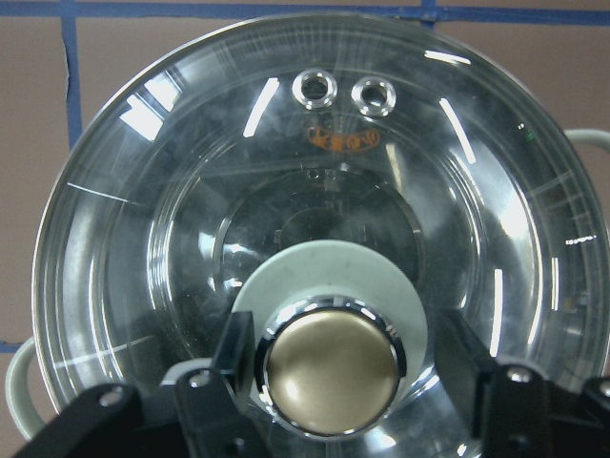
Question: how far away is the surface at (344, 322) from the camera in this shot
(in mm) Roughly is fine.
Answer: 130

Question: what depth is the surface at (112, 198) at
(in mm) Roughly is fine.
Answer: 197

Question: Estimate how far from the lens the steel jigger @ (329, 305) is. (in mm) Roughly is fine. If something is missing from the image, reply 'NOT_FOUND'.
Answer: NOT_FOUND

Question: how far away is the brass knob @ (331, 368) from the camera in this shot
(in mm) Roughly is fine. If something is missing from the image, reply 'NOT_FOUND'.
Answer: 131

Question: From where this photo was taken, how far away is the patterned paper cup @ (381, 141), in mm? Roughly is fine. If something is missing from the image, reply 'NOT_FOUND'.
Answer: NOT_FOUND

